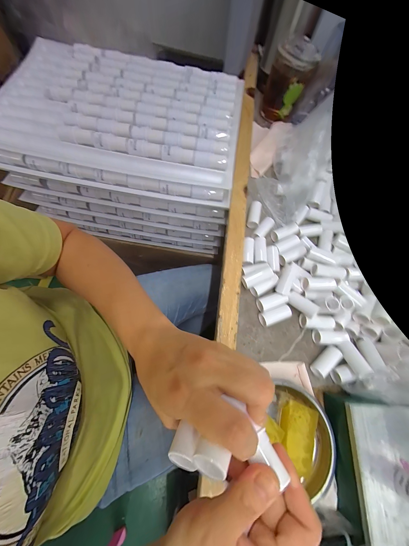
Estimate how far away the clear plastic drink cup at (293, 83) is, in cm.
41.7
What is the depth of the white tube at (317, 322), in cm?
30.0
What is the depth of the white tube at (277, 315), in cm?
29.9
